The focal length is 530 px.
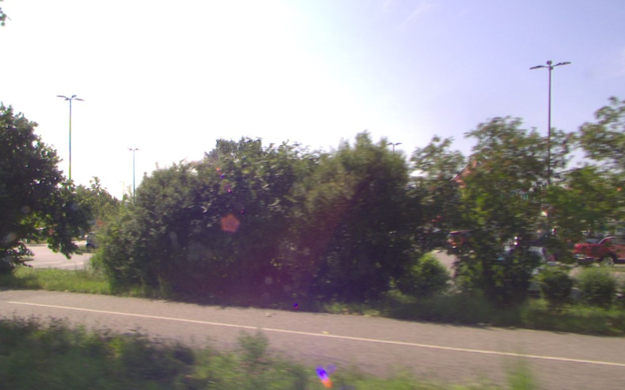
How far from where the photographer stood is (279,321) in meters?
8.56

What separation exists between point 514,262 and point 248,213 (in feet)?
17.8

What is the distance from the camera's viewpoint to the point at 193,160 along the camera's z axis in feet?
42.2

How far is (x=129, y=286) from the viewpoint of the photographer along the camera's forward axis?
12101mm

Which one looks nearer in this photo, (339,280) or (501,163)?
(501,163)

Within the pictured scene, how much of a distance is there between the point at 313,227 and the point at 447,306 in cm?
308

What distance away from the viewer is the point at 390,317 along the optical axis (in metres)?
9.09

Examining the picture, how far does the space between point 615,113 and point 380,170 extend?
3888mm

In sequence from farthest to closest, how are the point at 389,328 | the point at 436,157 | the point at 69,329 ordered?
the point at 436,157 → the point at 389,328 → the point at 69,329

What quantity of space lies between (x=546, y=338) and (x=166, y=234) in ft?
26.3

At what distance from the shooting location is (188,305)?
10205mm

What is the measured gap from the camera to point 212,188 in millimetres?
11790

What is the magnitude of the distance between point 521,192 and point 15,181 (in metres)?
16.3

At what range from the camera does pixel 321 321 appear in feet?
28.1

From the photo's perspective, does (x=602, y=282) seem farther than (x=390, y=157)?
Yes

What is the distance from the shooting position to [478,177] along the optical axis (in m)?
9.56

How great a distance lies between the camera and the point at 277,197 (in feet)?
37.6

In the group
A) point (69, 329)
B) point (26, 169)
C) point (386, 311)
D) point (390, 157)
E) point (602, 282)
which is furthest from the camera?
point (26, 169)

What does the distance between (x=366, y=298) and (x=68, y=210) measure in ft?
42.3

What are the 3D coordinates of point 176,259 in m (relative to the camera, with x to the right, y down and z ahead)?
(-3.41, 1.54, 12.90)

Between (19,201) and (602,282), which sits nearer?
(602,282)

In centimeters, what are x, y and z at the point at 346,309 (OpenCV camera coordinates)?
(60, 200, 961)

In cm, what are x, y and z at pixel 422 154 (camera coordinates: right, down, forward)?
(207, -74, 1048)
